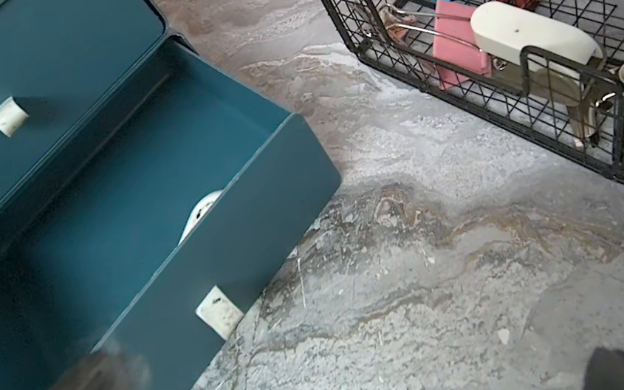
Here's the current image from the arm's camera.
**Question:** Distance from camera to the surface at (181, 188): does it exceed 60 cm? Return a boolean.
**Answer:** false

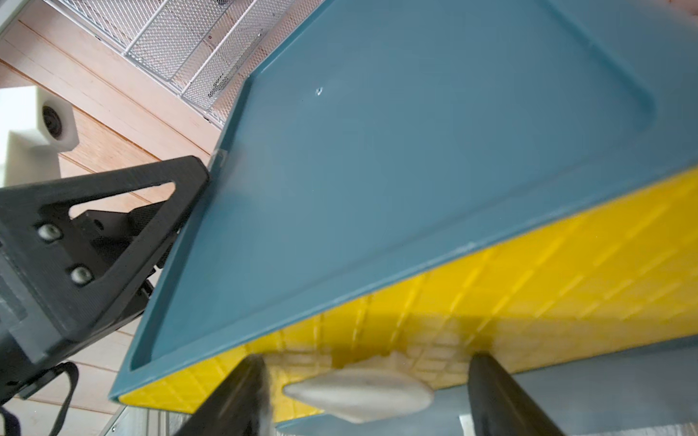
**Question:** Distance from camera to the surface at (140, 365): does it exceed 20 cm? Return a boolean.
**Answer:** false

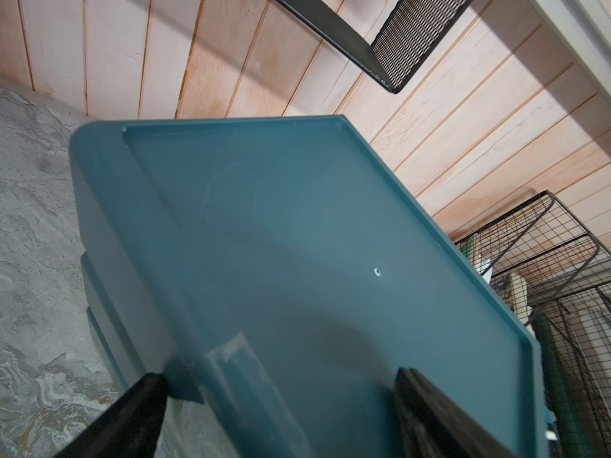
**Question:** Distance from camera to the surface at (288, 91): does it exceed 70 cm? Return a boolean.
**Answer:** false

